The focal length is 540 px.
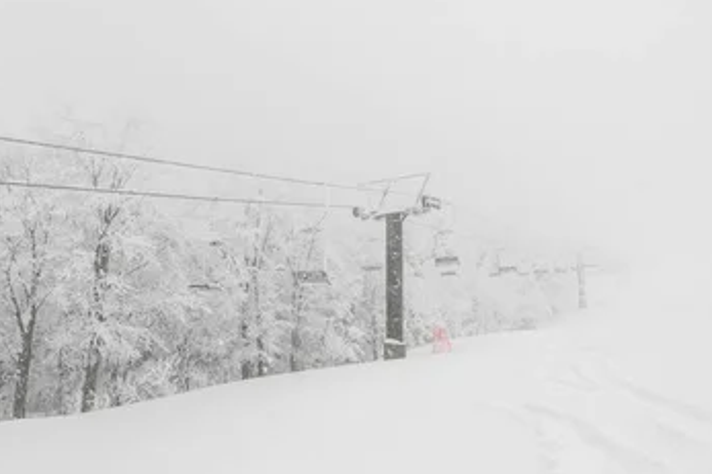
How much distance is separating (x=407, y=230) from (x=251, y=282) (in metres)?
15.3

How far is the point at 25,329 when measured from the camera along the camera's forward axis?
690 inches

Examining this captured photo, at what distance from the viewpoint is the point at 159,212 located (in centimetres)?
1877

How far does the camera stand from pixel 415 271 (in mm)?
30406

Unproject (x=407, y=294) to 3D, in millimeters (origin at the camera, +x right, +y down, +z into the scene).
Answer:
(2848, 3296, 31351)

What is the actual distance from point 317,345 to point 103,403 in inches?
366

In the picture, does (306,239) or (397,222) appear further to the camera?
(306,239)

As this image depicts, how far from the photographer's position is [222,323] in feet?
74.7

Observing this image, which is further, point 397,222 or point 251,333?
point 251,333

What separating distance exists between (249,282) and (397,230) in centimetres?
865

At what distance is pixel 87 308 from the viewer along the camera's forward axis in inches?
628

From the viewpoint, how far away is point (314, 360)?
2571cm

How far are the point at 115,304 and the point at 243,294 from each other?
588 centimetres

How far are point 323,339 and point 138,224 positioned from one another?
10.3m

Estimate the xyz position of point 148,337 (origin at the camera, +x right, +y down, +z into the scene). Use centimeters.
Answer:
(-713, 344, 1817)

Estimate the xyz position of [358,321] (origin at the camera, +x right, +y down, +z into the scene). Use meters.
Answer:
(0.03, 4.56, 29.45)

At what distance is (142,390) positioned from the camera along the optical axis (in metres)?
21.8

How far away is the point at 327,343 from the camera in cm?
2444

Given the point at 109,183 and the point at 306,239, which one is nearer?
the point at 109,183

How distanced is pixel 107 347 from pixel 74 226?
13.6 ft

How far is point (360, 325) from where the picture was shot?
29351 mm
